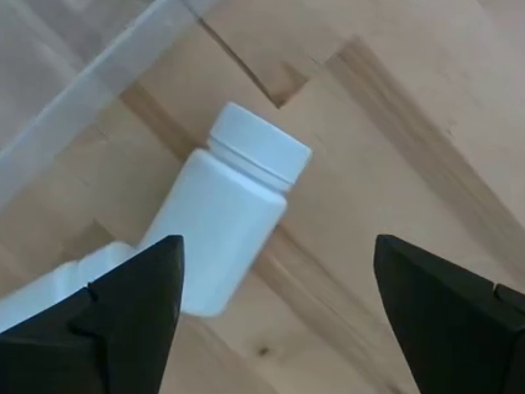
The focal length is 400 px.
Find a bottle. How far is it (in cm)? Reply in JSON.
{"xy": [224, 208], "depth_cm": 13.4}
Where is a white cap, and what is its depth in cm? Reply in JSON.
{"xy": [243, 132], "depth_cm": 13.3}
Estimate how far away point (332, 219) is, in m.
0.174
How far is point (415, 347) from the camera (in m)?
0.092
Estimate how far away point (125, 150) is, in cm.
16.8
